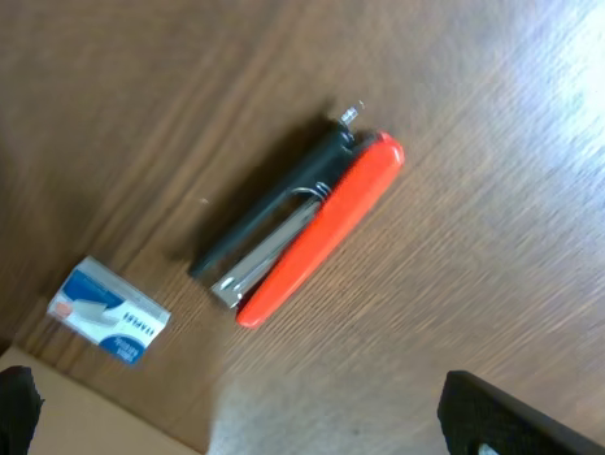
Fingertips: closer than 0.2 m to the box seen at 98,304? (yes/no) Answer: Yes
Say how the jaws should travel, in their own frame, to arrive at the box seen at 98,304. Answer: 0.070 m left / 0.046 m down / 0.100 m forward
